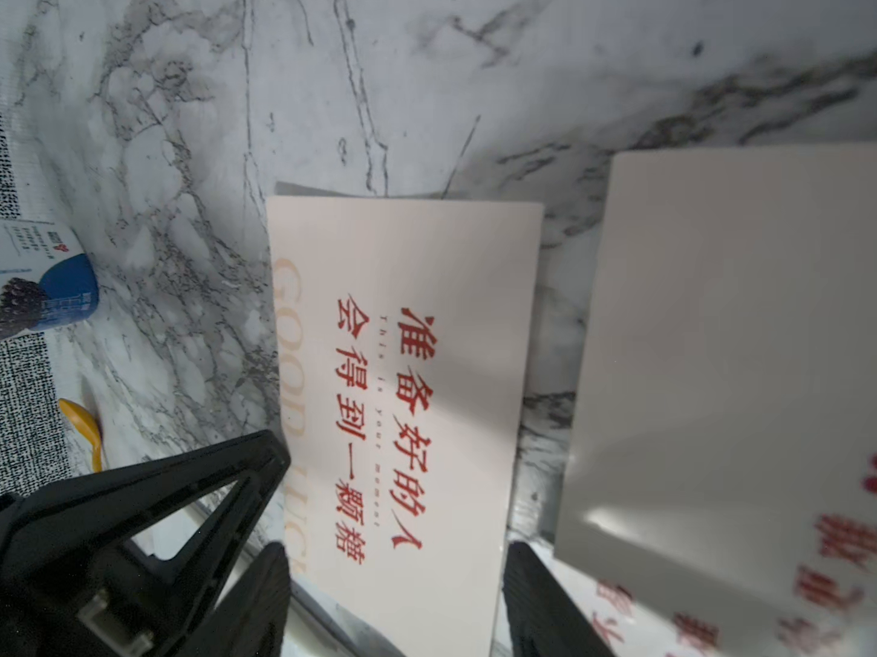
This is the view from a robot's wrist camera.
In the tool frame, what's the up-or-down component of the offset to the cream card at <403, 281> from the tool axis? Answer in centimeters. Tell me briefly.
Move 5.0 centimeters up.
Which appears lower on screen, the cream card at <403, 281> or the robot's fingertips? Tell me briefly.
In the picture, the robot's fingertips appear lower than the cream card at <403, 281>.
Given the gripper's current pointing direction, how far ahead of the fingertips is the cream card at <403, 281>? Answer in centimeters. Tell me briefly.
Roughly 4.7 centimeters ahead of the tips.
